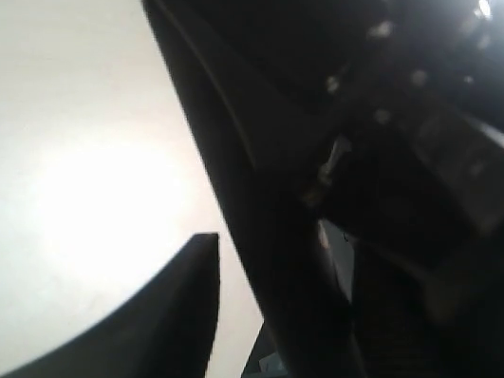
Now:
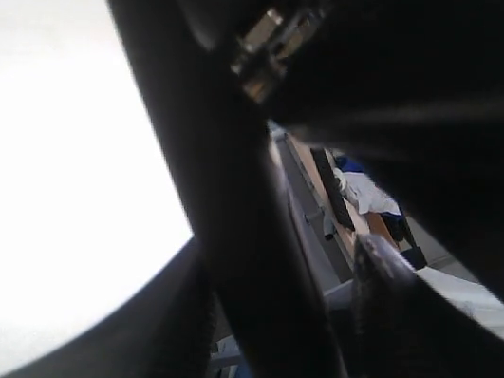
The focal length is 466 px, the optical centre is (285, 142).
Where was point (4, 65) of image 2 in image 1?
[71, 104]
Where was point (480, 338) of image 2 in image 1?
on the gripper
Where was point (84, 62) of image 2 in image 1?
[139, 96]
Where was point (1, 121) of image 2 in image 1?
[70, 157]
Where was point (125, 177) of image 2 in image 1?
[179, 204]
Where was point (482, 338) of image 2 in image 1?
on the gripper
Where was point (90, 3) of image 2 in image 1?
[142, 39]
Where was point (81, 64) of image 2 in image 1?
[136, 98]
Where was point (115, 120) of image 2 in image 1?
[168, 149]
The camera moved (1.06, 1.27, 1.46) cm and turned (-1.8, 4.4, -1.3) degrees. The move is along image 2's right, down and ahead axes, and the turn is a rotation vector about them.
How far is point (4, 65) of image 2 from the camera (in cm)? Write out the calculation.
Match in image 1: (71, 104)
Lens distortion: small
Corrected for the turn = (71, 104) rotated by (1.8, -4.4, 1.3) degrees = (26, 82)
Parallax in x = 26 - 4 = 22 px
Pixels from centre = 26 - 285 = -259 px
Depth = (focal length * move right - pixels from centre * move ahead) / parallax = (466 * 1.06 - (-259) * 1.46) / 22 = (493.96 - (-378.14)) / 22 = 872.1 / 22 = 39.6 cm
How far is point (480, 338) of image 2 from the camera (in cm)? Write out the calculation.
Match in image 1: it moves with the camera, so can't triangulate
Depth by eye ~ 7.3 cm
